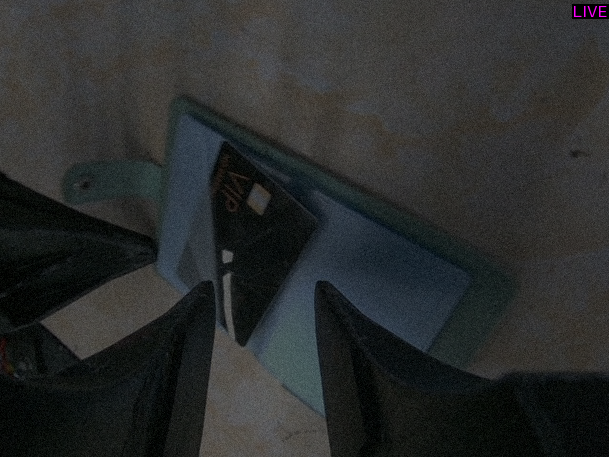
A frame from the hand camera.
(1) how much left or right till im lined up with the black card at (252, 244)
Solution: left by 0.006 m
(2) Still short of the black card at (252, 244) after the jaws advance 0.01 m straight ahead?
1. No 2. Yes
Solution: 2
